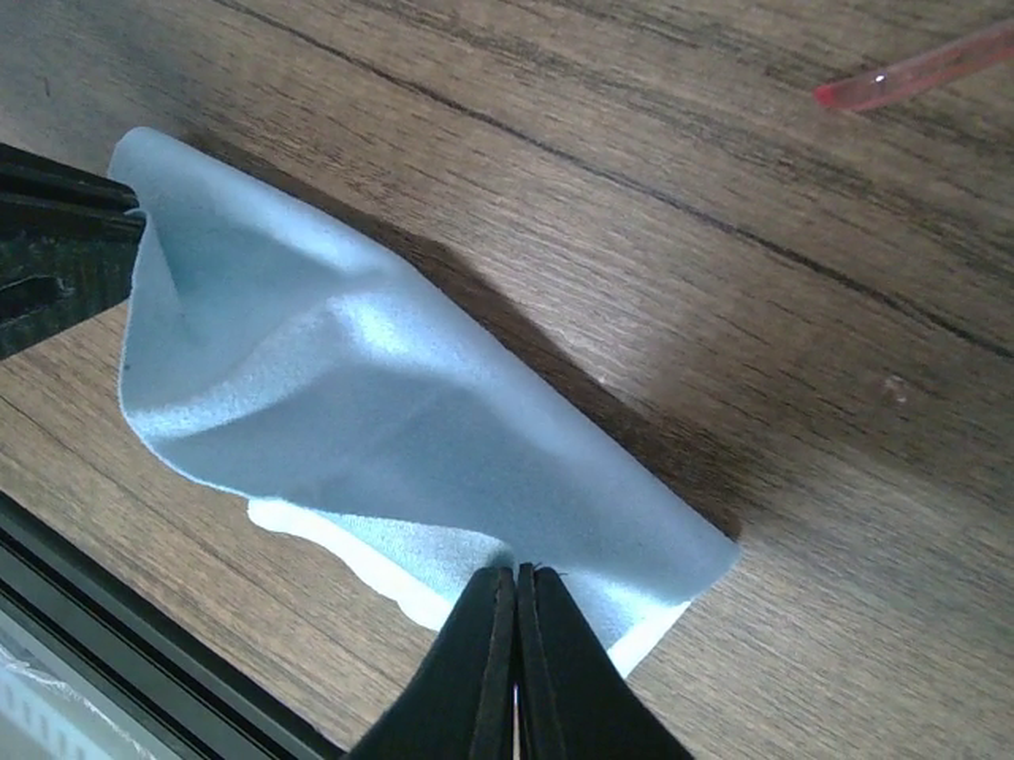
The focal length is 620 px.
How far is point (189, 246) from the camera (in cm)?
12.4
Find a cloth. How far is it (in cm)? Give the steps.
Pixel: (301, 372)
Endpoints: (137, 265), (676, 617)
Apparent span = sqrt((676 - 137)^2 + (617 - 265)^2) = 644 px
Real span: about 11.6 cm
Depth = focal length * real span / apparent span = 620 * 11.6 / 644 = 11.2 cm
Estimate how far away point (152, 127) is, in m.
0.132
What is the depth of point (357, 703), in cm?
17.1
